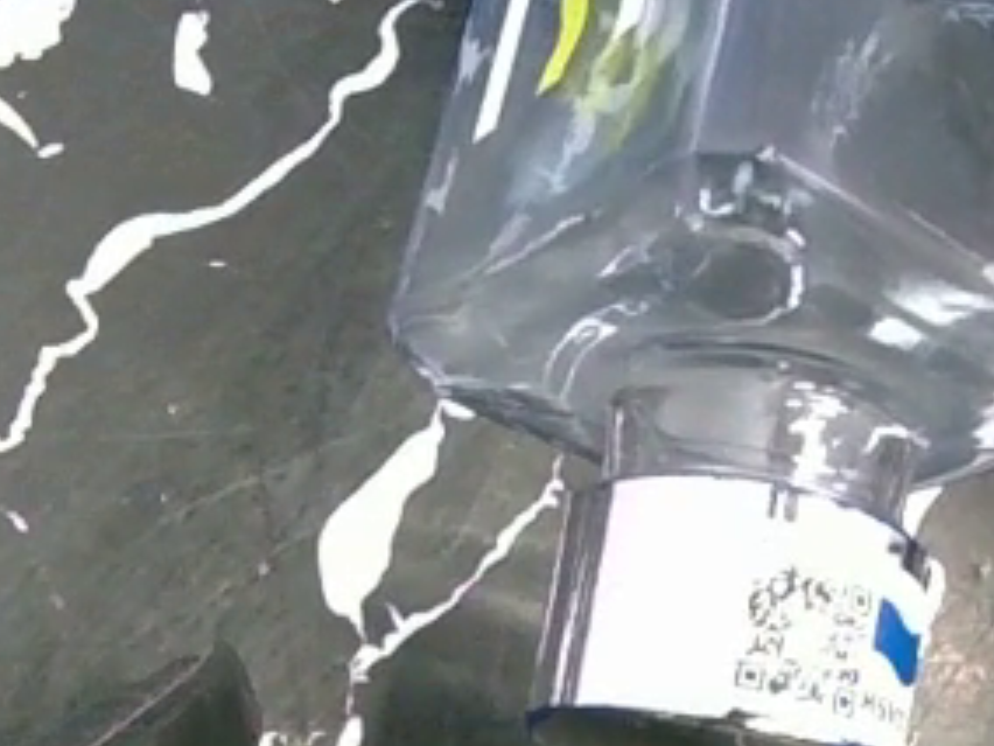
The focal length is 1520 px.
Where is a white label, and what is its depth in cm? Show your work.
Location: (761, 600)
Edge pixels: (593, 579), (926, 643)
Span in the image = √((926 − 593)² + (643 − 579)²) = 339 px
Physical span ≈ 2.9 cm
Distance from the camera = focal length × physical span / span in the image = 1520 × 2.9 / 339 = 13.0 cm
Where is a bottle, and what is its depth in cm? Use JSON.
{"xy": [810, 222], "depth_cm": 12.2}
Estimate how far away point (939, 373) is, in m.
0.131
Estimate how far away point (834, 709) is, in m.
0.122
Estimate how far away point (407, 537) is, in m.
0.184
